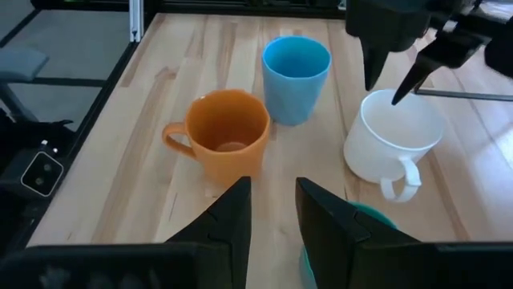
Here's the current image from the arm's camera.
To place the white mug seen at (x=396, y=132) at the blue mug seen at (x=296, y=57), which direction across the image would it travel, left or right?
left
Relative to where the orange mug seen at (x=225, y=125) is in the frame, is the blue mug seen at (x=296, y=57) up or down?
up
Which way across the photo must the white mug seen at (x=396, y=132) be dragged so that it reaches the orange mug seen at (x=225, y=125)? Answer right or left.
left
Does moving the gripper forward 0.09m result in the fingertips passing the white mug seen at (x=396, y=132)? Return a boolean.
false
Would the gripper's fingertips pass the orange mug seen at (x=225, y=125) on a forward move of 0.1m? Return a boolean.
false
